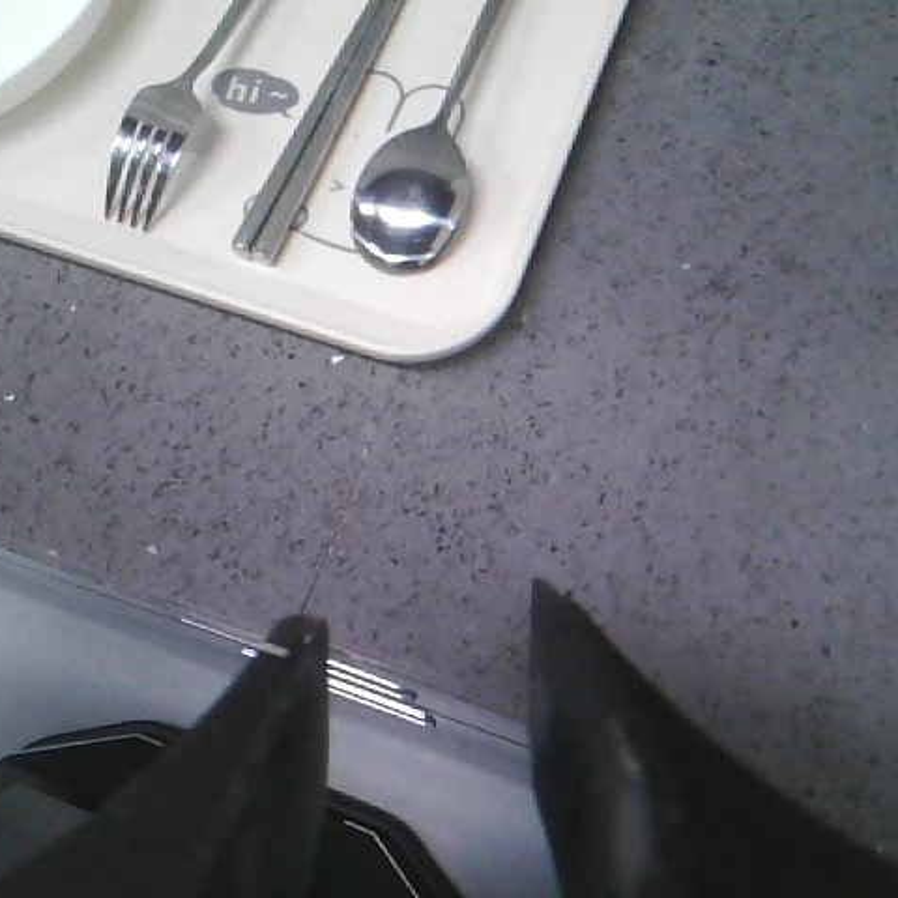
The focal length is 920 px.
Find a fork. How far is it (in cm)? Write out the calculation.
Pixel: (161, 113)
Opposite edges: (138, 90), (198, 117)
Size in pixels = √((198 − 138)² + (117 − 90)²) = 66 px
Actual size ≈ 2.2 cm
Depth = focal length × actual size ÷ size in pixels = 920 × 2.2 ÷ 66 = 30.7 cm
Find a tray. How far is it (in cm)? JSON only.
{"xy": [19, 178], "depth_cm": 31.5}
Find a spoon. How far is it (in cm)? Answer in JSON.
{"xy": [410, 204], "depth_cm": 29.3}
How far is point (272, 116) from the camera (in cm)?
31.9
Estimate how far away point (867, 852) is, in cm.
6.5
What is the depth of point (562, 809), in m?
0.099
